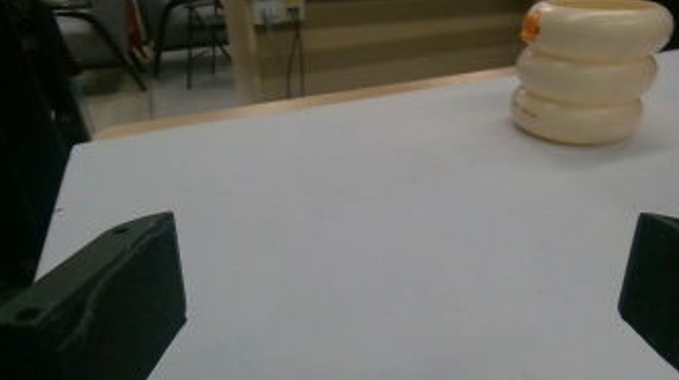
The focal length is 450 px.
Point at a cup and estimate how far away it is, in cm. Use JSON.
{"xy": [594, 35], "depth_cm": 31.0}
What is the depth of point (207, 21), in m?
3.04
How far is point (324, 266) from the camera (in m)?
0.23
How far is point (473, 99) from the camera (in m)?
0.46
